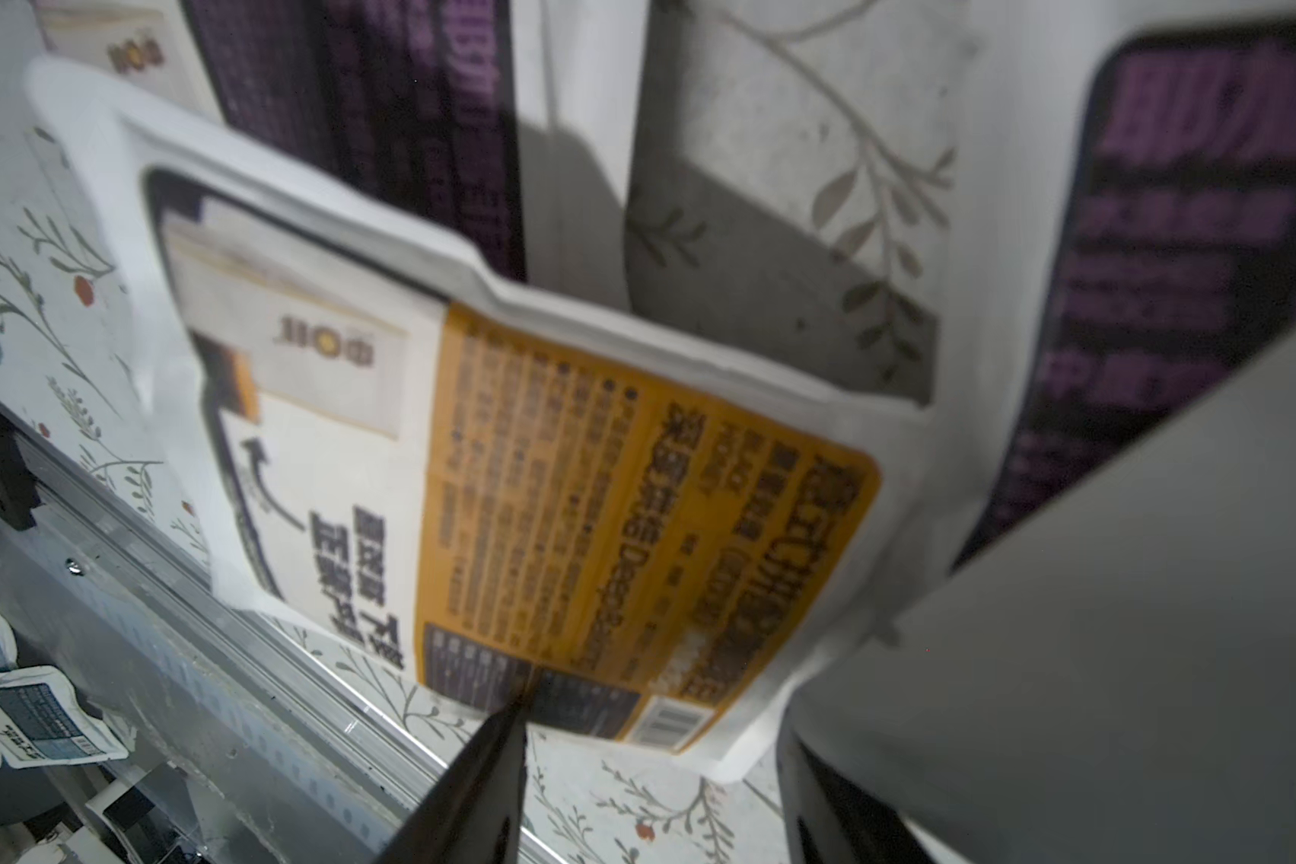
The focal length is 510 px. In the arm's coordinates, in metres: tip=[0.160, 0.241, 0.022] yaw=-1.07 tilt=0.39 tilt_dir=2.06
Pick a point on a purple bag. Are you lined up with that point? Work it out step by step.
Purple bag: at (393, 103)
Where the gripper would land: (661, 740)
Offset right in the picture: about -0.038 m
Offset up in the picture: about 0.095 m
Picture right, in the arm's axes = (cos(yaw), sin(yaw)) = (cos(-1.07), sin(-1.07)) = (0.480, -0.877)
Picture up, in the arm's axes = (-sin(yaw), cos(yaw)) = (0.877, 0.480)
Move = offset right * picture right + offset up * picture up = -0.038 * (0.480, -0.877) + 0.095 * (0.877, 0.480) = (0.065, 0.079) m
Goal = tip + move = (0.160, 0.241) + (0.065, 0.079) = (0.225, 0.320) m
Length of the move = sqrt(0.065^2 + 0.079^2) = 0.102 m
Lined up (within 0.02 m)? 0.102 >= 0.02, so no
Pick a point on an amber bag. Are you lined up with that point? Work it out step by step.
Amber bag: at (583, 505)
Where the gripper would land: (661, 740)
Offset right in the picture: about -0.007 m
Offset up in the picture: about 0.052 m
Picture right, in the arm's axes = (cos(yaw), sin(yaw)) = (cos(-1.07), sin(-1.07)) = (0.480, -0.877)
Picture up, in the arm's axes = (-sin(yaw), cos(yaw)) = (0.877, 0.480)
Move = offset right * picture right + offset up * picture up = -0.007 * (0.480, -0.877) + 0.052 * (0.877, 0.480) = (0.042, 0.031) m
Goal = tip + move = (0.160, 0.241) + (0.042, 0.031) = (0.202, 0.272) m
Length of the move = sqrt(0.042^2 + 0.031^2) = 0.052 m
Lined up (within 0.02 m)? 0.052 >= 0.02, so no
